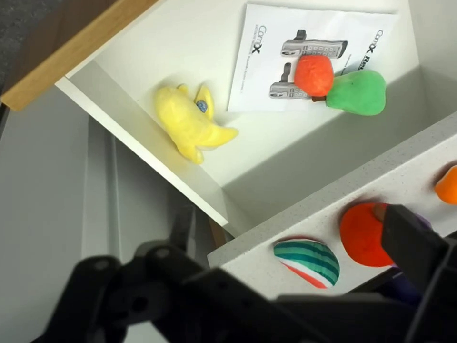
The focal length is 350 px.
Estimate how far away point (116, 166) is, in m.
0.59
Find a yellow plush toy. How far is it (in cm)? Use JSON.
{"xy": [185, 115], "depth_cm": 45.8}
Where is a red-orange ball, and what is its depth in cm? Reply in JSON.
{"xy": [314, 75], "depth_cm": 47.4}
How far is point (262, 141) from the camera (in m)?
0.57
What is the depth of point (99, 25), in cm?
26.6
